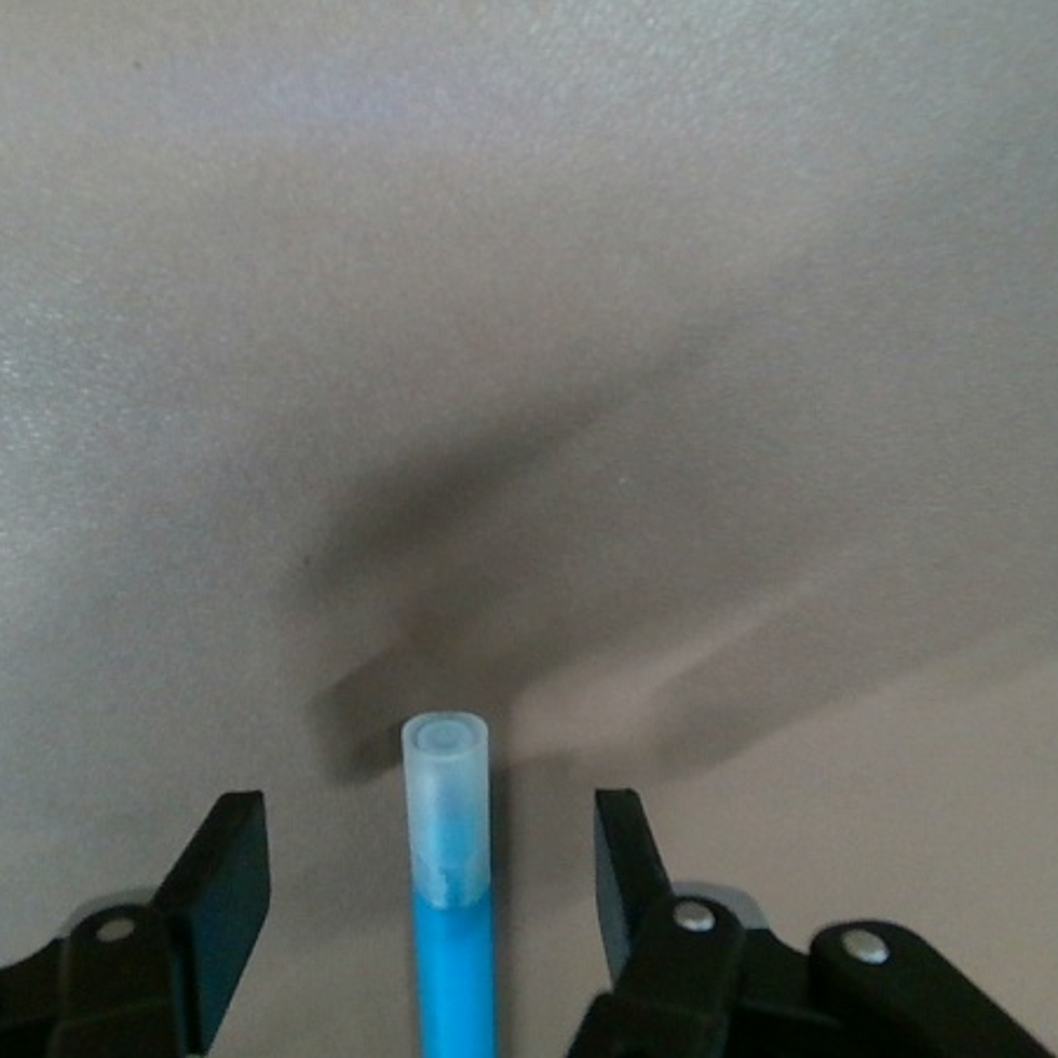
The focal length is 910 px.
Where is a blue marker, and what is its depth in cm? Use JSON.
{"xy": [451, 941], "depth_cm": 17.4}
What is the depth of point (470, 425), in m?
0.149
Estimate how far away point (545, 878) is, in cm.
18.3
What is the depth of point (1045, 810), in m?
0.176
